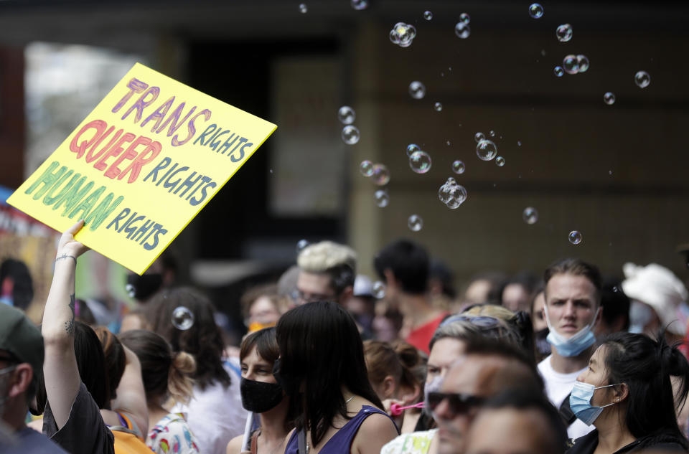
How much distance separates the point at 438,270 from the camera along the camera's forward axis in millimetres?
15570

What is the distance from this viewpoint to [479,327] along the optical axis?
5.52 meters

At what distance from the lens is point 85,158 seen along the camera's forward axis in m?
6.84

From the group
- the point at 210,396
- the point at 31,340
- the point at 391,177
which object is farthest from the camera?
the point at 391,177

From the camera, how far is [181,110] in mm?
6789

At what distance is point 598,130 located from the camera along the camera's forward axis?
20172 mm

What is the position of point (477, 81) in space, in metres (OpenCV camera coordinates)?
(1.49, -1.63, 19.97)

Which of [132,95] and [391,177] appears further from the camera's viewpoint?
[391,177]

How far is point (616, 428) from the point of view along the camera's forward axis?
6.01m

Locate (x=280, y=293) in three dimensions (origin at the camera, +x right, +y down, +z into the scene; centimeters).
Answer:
(-37, 38, 1030)

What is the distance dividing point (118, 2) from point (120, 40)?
11.9ft

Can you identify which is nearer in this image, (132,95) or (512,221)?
(132,95)

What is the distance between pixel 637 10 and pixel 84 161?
491 inches

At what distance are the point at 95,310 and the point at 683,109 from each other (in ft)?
36.4

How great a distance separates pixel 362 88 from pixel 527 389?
53.1ft

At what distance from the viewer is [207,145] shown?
6.58 metres

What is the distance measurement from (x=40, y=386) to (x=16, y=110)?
41.8m

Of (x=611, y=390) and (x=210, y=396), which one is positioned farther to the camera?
(x=210, y=396)

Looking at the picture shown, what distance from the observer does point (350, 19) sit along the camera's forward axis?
19391mm

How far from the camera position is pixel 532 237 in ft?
65.5

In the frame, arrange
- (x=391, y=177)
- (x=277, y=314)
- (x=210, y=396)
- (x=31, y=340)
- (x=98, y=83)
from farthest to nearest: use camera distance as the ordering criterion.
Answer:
(x=98, y=83)
(x=391, y=177)
(x=277, y=314)
(x=210, y=396)
(x=31, y=340)

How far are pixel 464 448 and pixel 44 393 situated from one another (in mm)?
2624

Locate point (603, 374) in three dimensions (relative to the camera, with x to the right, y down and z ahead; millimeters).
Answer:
(889, 504, 6121)
